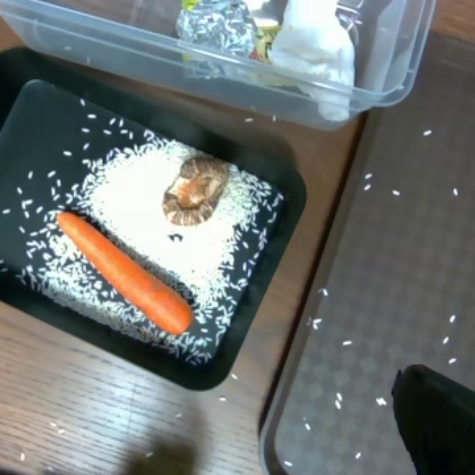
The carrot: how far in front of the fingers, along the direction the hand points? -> 21.4cm
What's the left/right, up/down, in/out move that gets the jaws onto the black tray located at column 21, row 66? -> left: 14.7cm; up: 4.4cm; forward: 31.9cm
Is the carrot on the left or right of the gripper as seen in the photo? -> left
